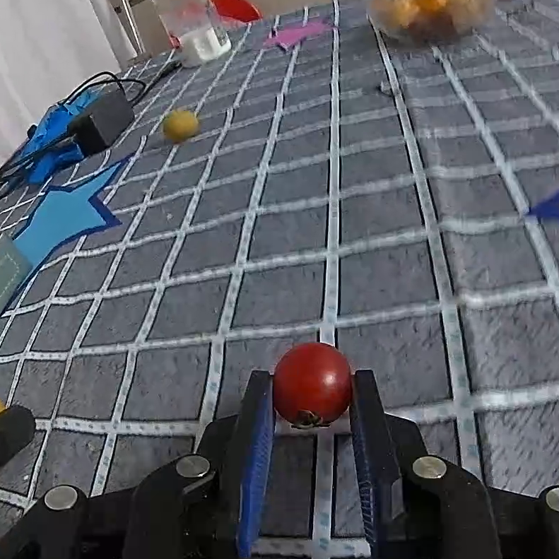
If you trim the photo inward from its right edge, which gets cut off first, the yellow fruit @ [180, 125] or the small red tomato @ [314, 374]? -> the small red tomato
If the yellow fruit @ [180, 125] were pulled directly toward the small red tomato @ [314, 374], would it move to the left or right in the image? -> right
